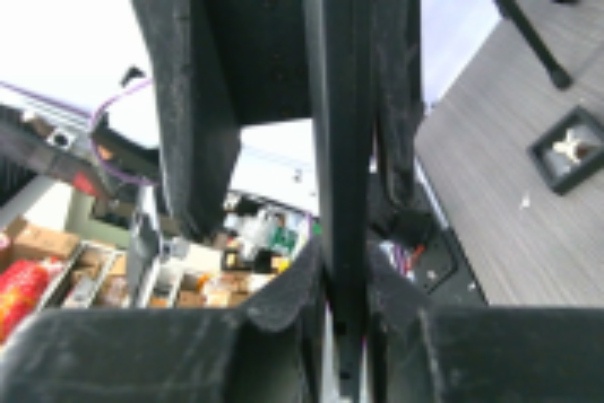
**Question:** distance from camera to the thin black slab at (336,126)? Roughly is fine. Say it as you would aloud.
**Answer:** seven centimetres

